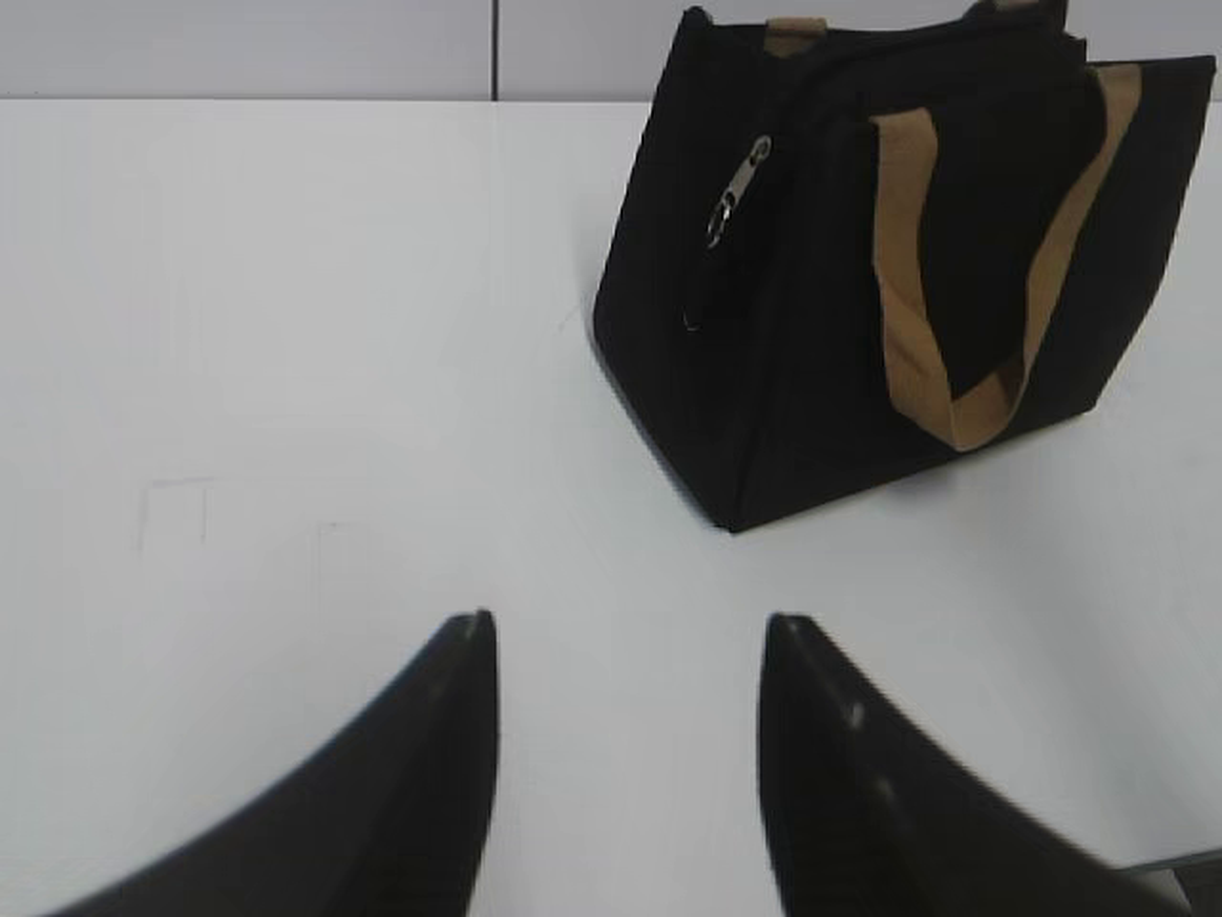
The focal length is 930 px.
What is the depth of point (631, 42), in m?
0.628
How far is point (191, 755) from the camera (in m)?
0.351
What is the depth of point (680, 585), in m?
0.411
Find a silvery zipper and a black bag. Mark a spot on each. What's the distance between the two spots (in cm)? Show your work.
Silvery zipper: at (739, 191), depth ~ 34.6 cm
Black bag: at (841, 287), depth ~ 33.9 cm
Offset across the image ~ 5.1 cm
Depth offset = 34.6 - 33.9 = 0.7 cm
Straight-line distance = sqrt(offset across the image**2 + depth offset**2) = sqrt(5.1**2 + 0.7**2) = 5.1 cm
